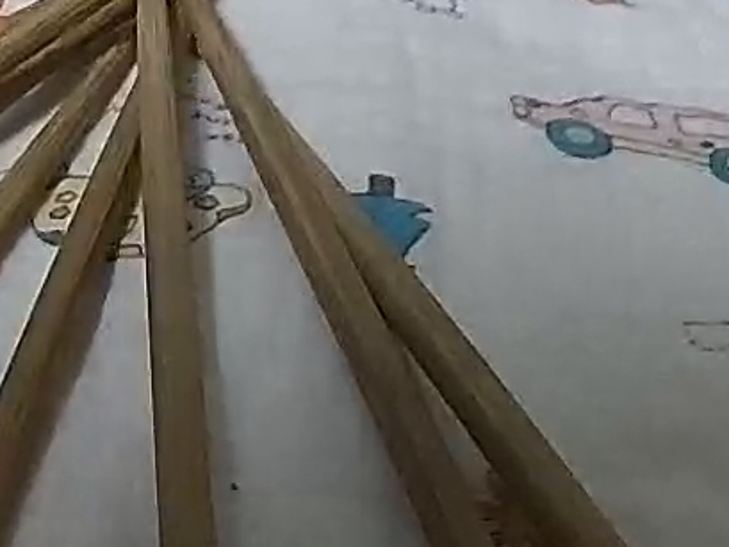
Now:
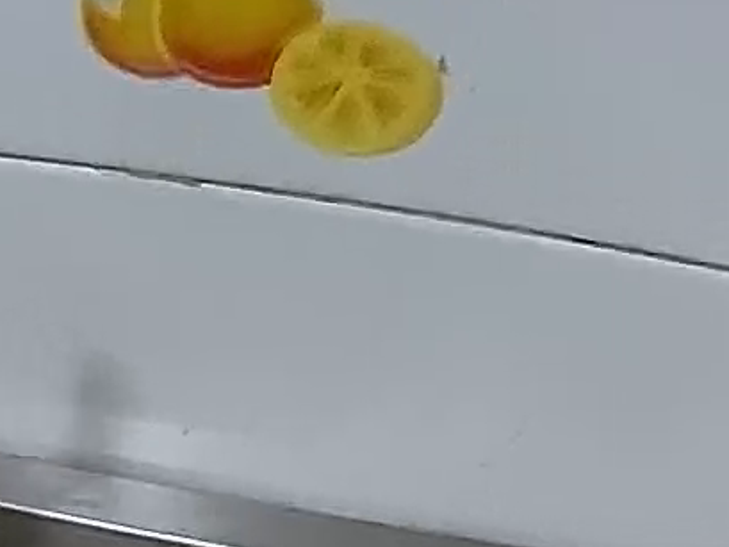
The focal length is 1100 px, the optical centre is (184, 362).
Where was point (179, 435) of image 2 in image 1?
out of view
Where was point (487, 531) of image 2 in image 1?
out of view
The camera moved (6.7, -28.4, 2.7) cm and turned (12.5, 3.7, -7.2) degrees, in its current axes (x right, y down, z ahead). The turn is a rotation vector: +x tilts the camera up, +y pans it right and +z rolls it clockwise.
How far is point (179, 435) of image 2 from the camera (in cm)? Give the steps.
Same point in image 1: out of view, so can't triangulate
Depth ≈ 35.9 cm
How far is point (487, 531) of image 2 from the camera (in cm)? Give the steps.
Same point in image 1: out of view, so can't triangulate
Depth ≈ 34.9 cm
